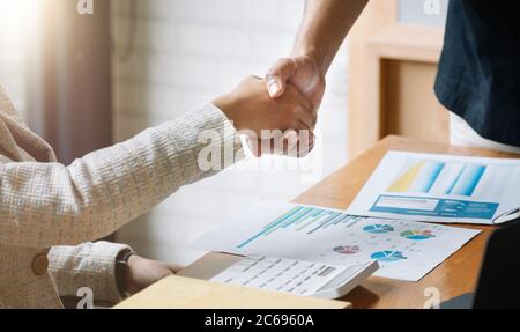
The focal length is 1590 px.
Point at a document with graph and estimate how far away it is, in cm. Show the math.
Location: (336, 240)
Edge pixels: (195, 242), (473, 237)
Apparent size = √((473 − 195)² + (242 − 237)²) = 278 px
True size ≈ 31.0 cm
Distance = focal length × true size ÷ apparent size = 1590 × 31.0 ÷ 278 = 177.3 cm
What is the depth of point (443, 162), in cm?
201.5
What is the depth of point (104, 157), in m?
1.70
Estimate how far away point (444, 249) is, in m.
1.75
